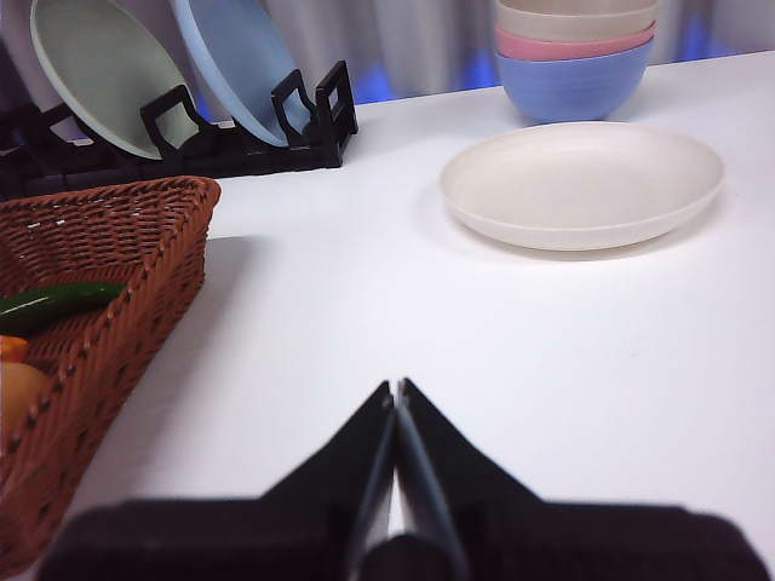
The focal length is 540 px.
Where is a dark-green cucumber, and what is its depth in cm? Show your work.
Position in the image: (53, 303)
Opposite edges: (57, 284), (65, 318)
Size in the image = sqrt((65 - 57)**2 + (318 - 284)**2) = 35 px
Physical size ~ 2.3 cm
Depth = focal length * physical size / size in the image = 540 * 2.3 / 35 = 35.5 cm
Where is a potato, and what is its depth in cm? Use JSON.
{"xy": [15, 392], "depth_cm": 23.4}
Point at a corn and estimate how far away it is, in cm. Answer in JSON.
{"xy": [10, 349], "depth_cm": 29.4}
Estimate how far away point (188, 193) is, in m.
0.40
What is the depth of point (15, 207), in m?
0.41
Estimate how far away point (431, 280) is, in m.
0.37
